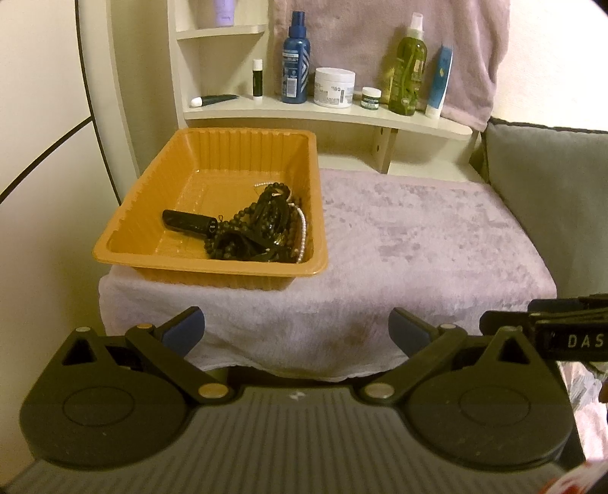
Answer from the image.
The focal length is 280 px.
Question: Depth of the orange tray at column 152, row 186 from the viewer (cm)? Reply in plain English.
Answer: Along the camera's viewing axis, the orange tray at column 152, row 186 is 29.8 cm out.

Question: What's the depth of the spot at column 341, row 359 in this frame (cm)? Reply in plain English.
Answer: In camera coordinates, the spot at column 341, row 359 has a depth of 31.6 cm.

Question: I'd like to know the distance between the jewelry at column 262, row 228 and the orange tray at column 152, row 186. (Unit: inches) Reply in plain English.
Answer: Between the jewelry at column 262, row 228 and the orange tray at column 152, row 186, the distance is 5.7 in.

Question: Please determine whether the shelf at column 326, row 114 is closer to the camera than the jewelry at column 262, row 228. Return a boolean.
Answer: false

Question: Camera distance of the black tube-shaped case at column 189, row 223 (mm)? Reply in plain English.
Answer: Seen from the camera, the black tube-shaped case at column 189, row 223 lies at a depth of 303 mm.

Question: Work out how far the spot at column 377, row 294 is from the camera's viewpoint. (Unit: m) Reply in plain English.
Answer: The camera sees the spot at column 377, row 294 at a depth of 0.274 m.

